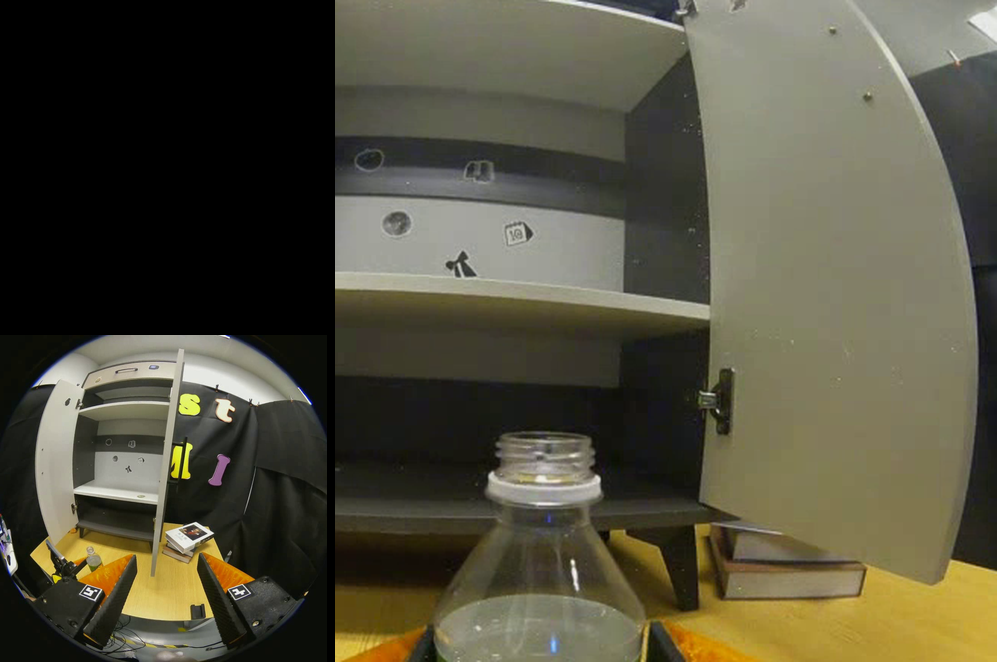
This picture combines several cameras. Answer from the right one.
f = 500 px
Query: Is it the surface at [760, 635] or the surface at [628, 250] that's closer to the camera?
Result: The surface at [760, 635]
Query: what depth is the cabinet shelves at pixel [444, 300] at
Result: 0.347 m
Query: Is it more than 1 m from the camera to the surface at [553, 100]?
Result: No
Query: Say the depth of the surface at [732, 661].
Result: 0.108 m
